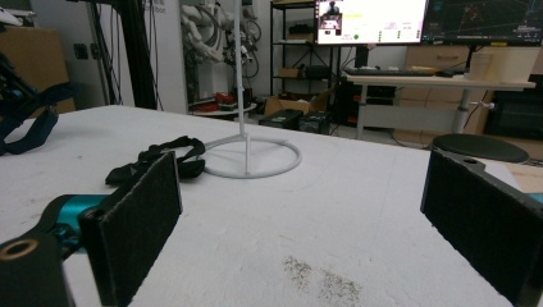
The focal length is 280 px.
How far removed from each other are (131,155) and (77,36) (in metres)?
2.176

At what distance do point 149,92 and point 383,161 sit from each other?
4.468ft

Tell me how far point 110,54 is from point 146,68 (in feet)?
1.054

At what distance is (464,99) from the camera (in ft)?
5.298

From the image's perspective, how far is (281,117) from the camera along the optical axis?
178.6cm

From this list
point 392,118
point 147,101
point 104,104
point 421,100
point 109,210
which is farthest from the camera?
point 421,100

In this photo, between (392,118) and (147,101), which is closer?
(147,101)

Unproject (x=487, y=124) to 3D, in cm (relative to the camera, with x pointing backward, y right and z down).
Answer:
(-209.4, 163.5, -21.3)

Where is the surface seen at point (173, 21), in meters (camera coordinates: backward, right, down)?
(-2.386, -0.846, -1.136)

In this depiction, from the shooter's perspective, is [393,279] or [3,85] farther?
[3,85]

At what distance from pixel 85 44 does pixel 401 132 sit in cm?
265.2

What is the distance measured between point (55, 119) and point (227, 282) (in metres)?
0.409

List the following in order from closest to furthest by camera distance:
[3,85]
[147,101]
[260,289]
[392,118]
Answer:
1. [260,289]
2. [3,85]
3. [147,101]
4. [392,118]

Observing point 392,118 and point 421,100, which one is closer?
point 392,118

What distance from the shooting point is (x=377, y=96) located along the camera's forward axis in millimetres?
2529

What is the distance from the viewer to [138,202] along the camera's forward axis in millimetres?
71

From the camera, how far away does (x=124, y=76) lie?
1.623 meters

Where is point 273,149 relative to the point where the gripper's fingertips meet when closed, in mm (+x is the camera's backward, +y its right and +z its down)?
(-286, -6, -12)

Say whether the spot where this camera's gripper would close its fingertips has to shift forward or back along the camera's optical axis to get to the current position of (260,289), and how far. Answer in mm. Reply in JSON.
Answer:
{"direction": "forward", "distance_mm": 55}

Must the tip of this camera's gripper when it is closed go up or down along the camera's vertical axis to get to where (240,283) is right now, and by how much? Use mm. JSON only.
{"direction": "down", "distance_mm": 75}

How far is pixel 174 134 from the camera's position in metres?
0.461

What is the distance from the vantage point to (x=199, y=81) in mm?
3219

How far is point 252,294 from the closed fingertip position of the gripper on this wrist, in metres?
0.096

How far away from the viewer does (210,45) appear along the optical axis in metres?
2.964

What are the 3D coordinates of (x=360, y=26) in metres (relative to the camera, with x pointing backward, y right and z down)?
(-1.589, 0.509, -0.727)

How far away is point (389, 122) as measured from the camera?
1.840 m

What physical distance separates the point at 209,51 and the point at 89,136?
261.7 centimetres
